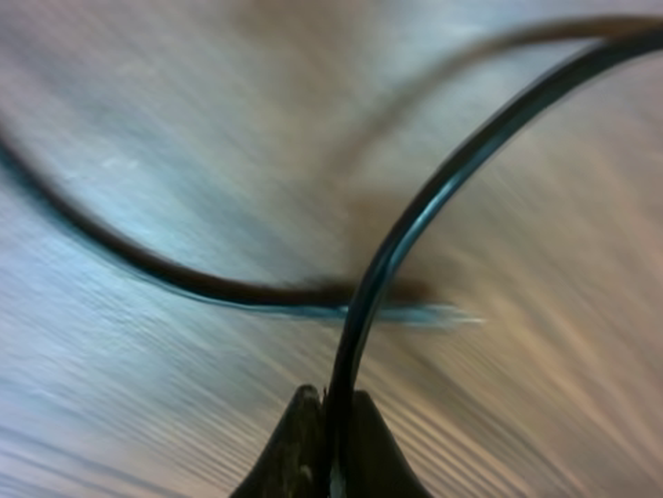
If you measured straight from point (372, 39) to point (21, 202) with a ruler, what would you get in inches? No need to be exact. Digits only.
4
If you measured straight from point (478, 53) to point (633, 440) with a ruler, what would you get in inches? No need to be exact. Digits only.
6
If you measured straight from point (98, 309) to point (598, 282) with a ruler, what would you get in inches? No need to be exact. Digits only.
6
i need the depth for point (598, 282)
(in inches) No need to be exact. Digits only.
5
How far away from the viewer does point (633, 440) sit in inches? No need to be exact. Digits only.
6
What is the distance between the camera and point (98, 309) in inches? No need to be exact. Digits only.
5
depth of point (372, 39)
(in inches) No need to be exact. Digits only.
4
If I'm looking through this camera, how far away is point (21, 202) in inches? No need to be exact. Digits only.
4
